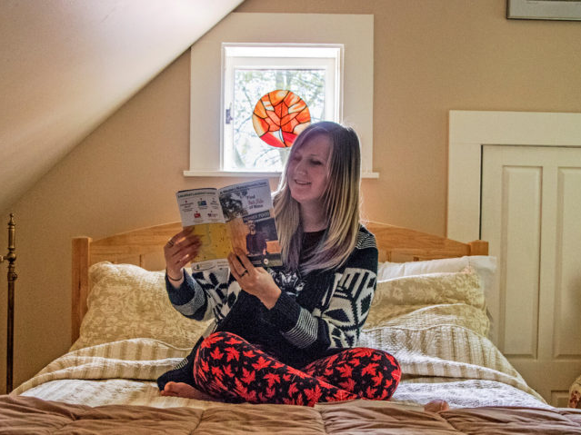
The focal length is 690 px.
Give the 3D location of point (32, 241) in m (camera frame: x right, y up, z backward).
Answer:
(-1.03, -0.09, -2.76)

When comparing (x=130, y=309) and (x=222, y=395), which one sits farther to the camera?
(x=130, y=309)

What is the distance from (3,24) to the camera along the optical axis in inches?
59.2

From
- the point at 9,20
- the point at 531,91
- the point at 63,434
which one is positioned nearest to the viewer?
the point at 63,434

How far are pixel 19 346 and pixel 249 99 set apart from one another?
4.53 feet

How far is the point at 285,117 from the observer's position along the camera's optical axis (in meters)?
2.86

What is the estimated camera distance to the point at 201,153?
9.20 ft

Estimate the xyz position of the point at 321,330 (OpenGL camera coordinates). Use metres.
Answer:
(0.07, -0.26, -1.63)

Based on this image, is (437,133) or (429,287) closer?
(429,287)

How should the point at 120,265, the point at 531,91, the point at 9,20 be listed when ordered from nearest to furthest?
the point at 9,20 → the point at 120,265 → the point at 531,91

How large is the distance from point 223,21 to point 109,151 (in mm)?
700

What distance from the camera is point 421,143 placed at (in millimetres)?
2853

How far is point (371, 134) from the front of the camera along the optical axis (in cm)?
282

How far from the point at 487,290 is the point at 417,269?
263 millimetres

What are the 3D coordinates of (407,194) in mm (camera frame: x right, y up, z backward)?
(479, 93, -2842)

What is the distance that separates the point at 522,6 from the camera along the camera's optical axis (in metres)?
2.86

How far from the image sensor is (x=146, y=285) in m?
2.35

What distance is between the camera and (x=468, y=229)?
9.29ft

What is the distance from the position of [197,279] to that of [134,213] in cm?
102

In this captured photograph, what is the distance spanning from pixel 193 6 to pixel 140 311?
1.08 meters

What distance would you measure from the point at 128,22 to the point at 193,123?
2.44 ft

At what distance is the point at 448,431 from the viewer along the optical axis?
1.19 m

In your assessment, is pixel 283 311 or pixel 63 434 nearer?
pixel 63 434
